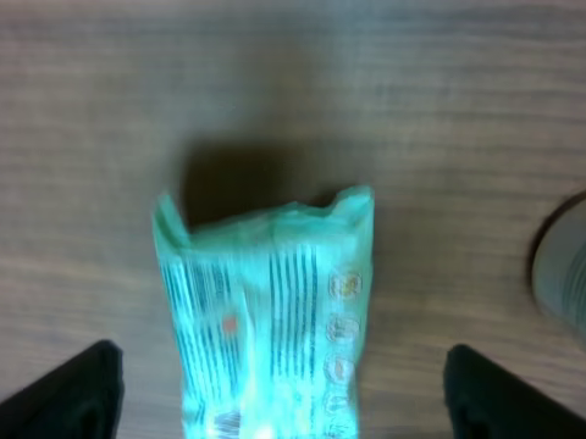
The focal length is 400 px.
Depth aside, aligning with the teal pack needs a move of 0.3in left and 0.4in up.
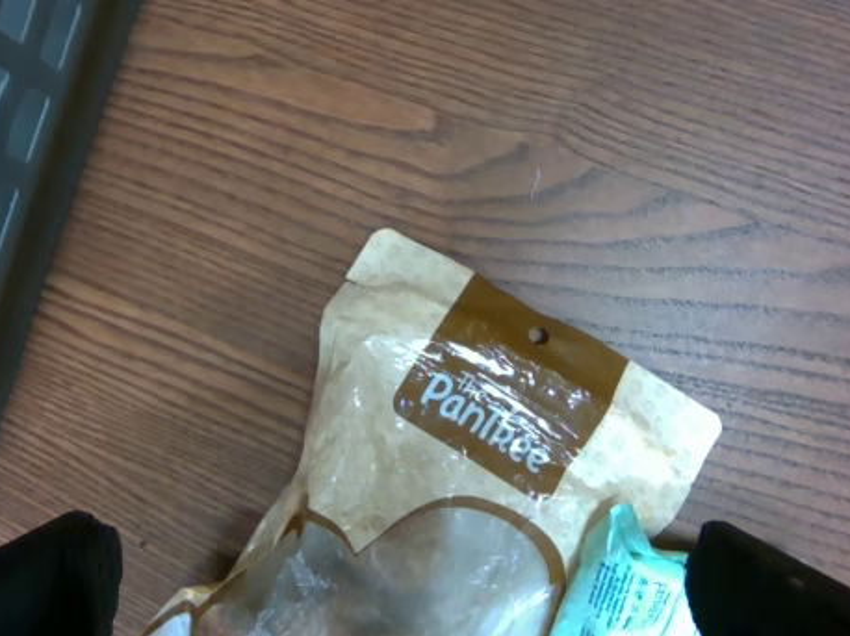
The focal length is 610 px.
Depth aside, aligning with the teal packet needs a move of 3.1in right and 4.2in down.
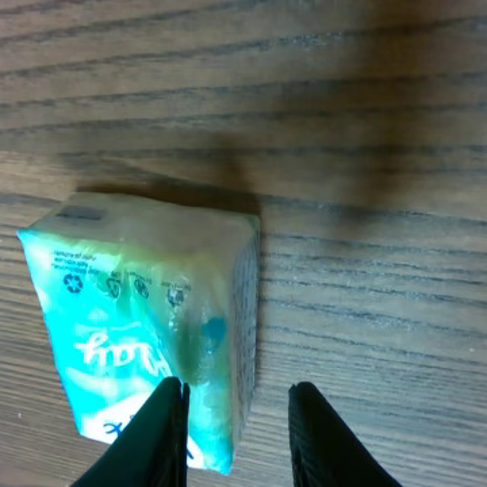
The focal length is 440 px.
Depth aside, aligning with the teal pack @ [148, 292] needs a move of 0.8in left and 0.9in up.
